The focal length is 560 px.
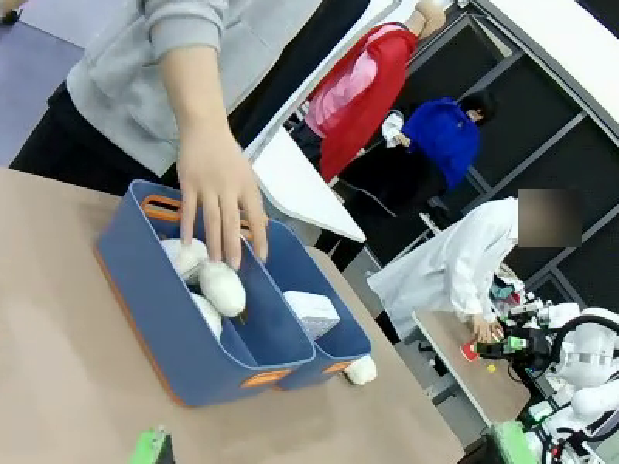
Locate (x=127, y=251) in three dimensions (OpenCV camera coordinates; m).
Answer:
(-0.211, 0.020, 0.629)

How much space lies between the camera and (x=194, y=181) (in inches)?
25.30

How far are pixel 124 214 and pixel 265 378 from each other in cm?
25.2

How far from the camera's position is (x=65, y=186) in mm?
711

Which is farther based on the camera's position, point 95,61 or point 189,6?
point 95,61

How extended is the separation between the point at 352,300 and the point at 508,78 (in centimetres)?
381.4

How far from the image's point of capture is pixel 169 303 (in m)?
0.58

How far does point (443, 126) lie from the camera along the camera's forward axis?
125.35 inches

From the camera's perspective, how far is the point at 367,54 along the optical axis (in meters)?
2.35

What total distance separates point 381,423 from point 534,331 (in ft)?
1.42

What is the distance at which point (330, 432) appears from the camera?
767 millimetres

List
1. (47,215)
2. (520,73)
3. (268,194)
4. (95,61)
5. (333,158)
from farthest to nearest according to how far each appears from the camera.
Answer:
(520,73) > (333,158) > (268,194) > (95,61) > (47,215)

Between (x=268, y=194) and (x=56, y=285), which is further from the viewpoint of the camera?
(x=268, y=194)

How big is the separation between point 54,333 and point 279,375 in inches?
10.49

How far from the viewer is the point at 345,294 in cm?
120.9

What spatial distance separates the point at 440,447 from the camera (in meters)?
1.01

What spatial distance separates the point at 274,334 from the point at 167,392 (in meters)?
0.20

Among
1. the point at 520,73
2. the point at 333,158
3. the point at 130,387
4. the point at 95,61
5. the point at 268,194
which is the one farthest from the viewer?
the point at 520,73

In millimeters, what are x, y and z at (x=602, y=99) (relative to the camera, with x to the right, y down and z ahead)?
(2201, -1053, 3794)

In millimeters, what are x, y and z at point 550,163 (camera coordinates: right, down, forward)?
(1899, -579, 4169)

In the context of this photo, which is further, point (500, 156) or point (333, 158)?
point (500, 156)

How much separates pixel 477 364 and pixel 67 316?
6.519 ft

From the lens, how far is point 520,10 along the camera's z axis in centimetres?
415.4
